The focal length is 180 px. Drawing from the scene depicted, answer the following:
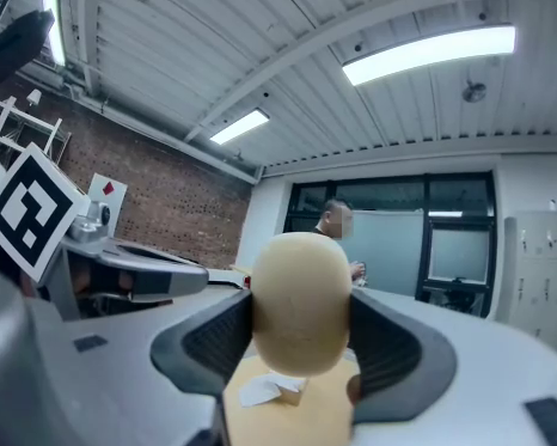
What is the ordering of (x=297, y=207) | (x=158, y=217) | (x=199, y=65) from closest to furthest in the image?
(x=199, y=65)
(x=158, y=217)
(x=297, y=207)

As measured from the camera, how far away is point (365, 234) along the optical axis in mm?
2562

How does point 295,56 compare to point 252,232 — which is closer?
point 295,56

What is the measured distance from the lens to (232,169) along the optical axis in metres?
3.529

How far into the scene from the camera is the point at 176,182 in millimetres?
3161

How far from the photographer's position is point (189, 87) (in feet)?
6.029

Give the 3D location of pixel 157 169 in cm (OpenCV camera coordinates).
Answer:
(-220.8, -91.0, 288.8)

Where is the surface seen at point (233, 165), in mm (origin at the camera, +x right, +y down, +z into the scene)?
(-1005, -1243, 3811)

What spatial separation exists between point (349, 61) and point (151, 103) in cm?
298.5

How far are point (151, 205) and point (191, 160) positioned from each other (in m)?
1.136

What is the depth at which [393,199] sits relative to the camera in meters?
2.366

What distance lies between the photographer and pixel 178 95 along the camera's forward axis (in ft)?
6.550

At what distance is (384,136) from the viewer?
1.953 m

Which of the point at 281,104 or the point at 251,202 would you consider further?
the point at 251,202

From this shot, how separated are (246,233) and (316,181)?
193.0 centimetres

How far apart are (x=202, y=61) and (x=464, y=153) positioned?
124.12 inches

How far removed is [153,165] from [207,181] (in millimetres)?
1084

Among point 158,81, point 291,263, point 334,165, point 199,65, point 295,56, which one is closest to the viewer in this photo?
point 291,263

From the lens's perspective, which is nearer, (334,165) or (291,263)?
(291,263)

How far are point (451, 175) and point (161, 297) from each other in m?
3.032

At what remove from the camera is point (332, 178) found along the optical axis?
3.125 meters

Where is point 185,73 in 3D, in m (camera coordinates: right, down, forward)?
(-1.133, -1.680, 1.586)

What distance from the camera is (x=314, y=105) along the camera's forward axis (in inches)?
70.03
